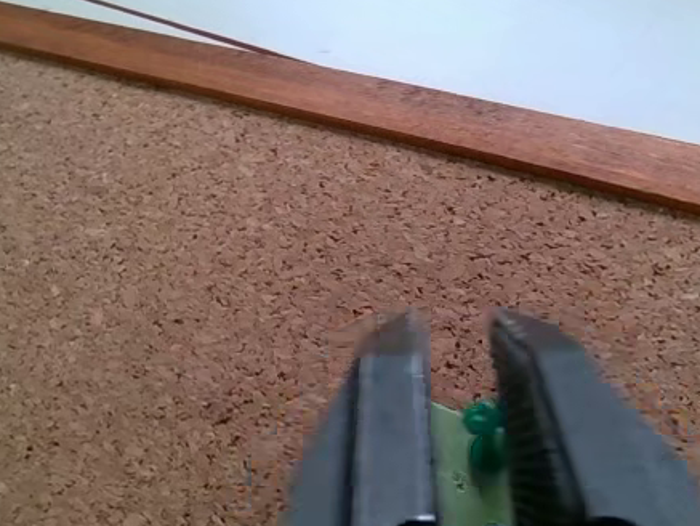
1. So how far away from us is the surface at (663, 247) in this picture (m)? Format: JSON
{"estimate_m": 0.124}
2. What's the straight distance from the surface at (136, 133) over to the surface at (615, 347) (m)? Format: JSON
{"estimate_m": 0.124}
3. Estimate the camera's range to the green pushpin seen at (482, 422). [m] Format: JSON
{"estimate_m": 0.101}
